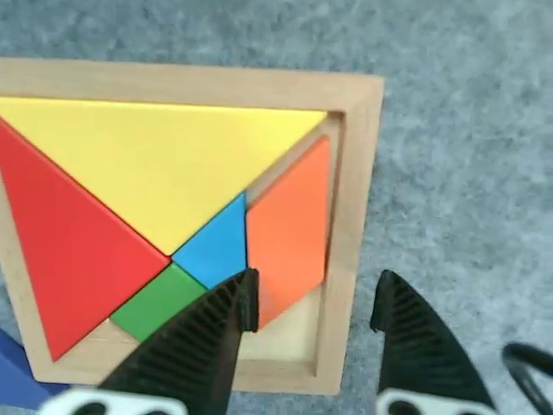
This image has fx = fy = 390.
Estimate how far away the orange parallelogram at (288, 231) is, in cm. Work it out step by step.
Physical size ≈ 2.6 cm
Edges: (246, 229), (326, 234)
Size in pixels = √((326 − 246)² + (234 − 229)²) = 80 px
Distance from the camera = focal length × physical size ÷ size in pixels = 390 × 2.6 ÷ 80 = 12.7 cm
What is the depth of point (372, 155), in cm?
11.6
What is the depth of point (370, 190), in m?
0.129
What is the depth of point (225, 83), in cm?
10.8
